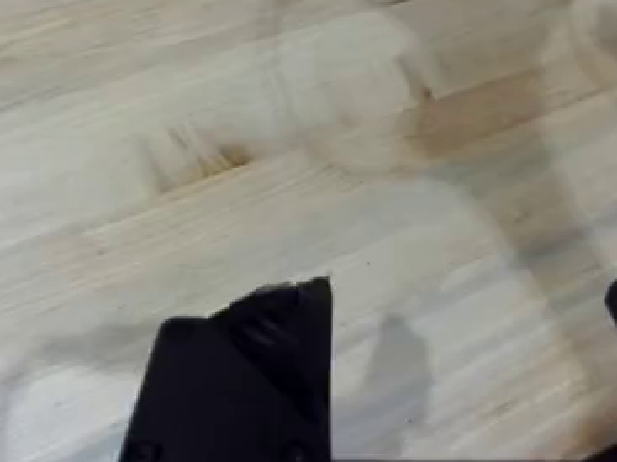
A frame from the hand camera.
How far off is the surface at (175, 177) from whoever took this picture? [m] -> 0.451 metres.
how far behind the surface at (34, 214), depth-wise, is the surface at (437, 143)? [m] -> 0.079 metres.
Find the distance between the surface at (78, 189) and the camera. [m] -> 0.435 metres.
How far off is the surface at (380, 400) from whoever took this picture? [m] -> 0.451 metres.
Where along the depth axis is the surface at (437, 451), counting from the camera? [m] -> 0.453 metres.
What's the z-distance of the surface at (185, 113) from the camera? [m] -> 0.462 metres.
